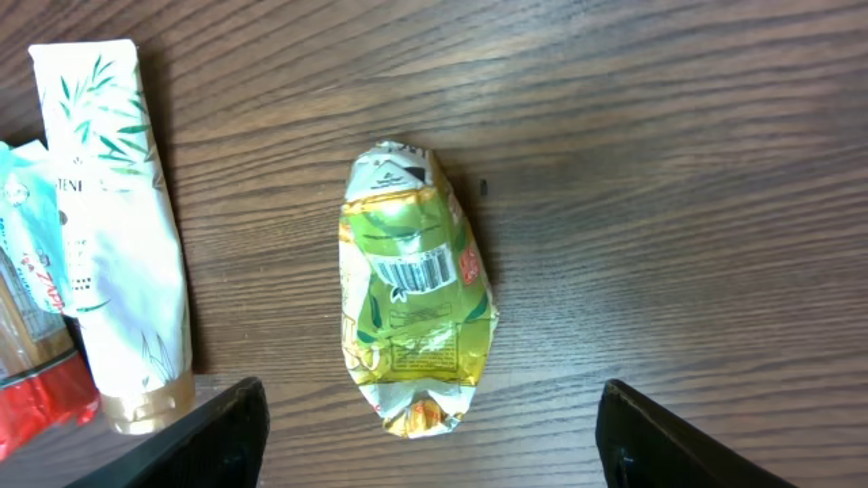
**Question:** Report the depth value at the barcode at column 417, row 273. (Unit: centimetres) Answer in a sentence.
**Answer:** From where the picture was taken, the barcode at column 417, row 273 is about 16.7 cm away.

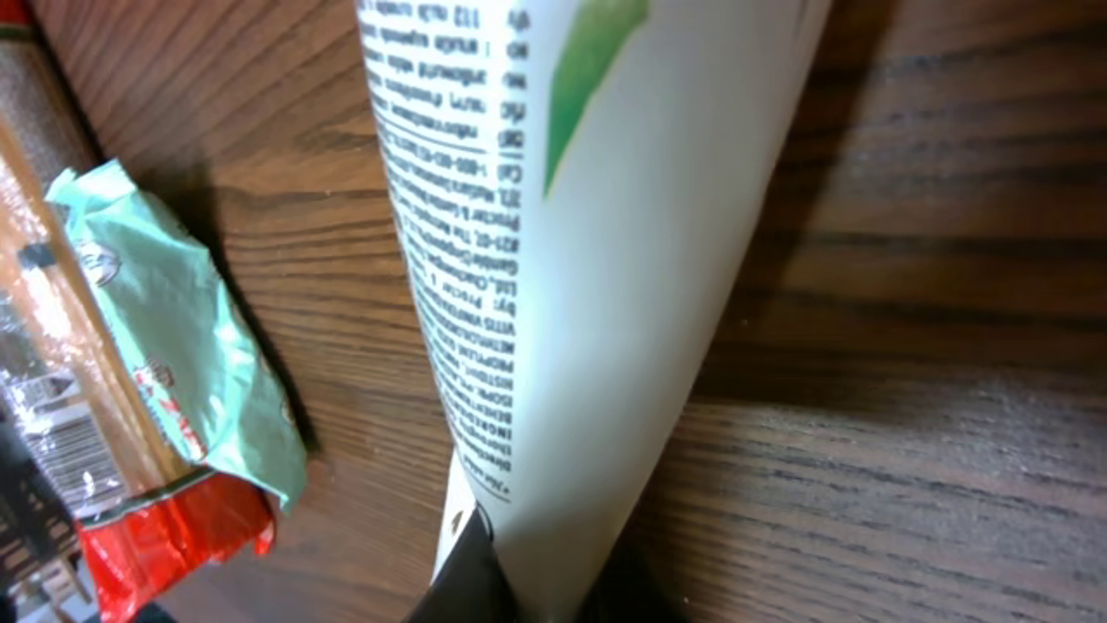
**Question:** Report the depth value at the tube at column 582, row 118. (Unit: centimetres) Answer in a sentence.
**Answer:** From where the picture was taken, the tube at column 582, row 118 is about 5.0 cm away.

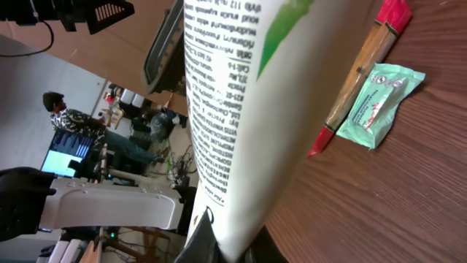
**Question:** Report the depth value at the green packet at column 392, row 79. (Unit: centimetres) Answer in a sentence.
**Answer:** From where the picture was taken, the green packet at column 392, row 79 is about 33.3 cm away.

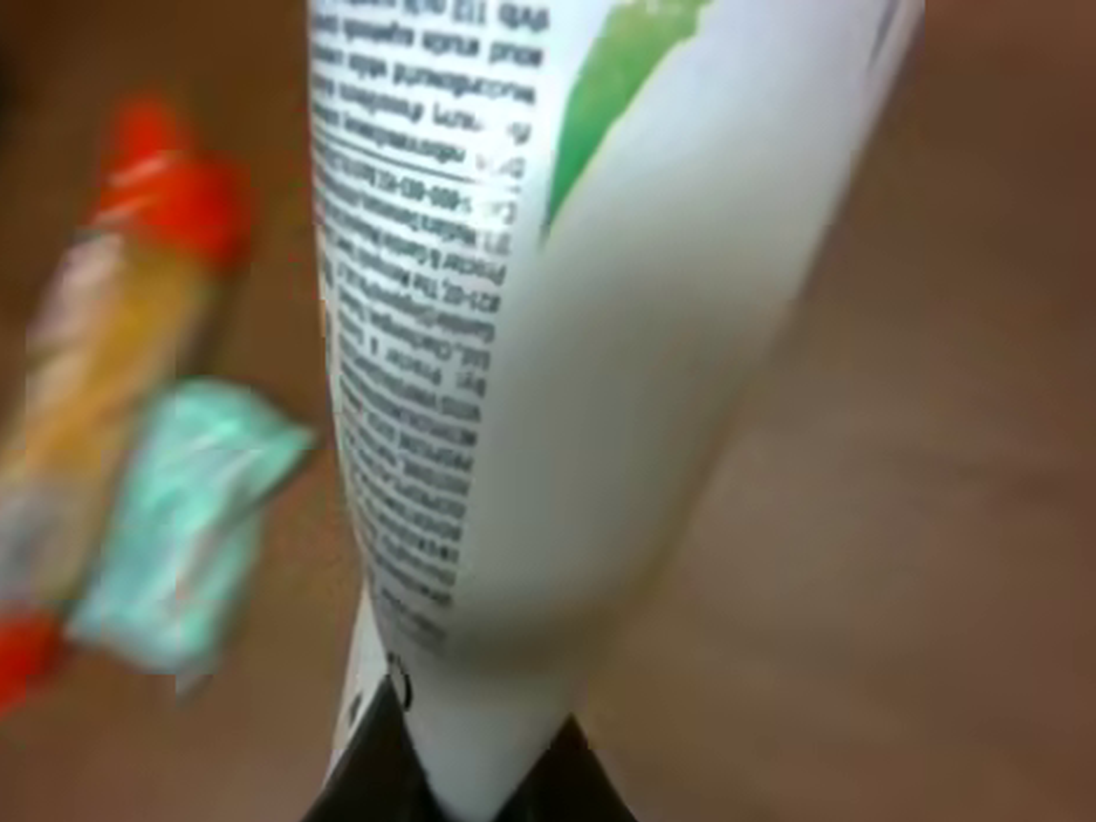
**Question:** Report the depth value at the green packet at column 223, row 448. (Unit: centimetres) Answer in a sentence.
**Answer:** From where the picture was taken, the green packet at column 223, row 448 is about 35.4 cm away.

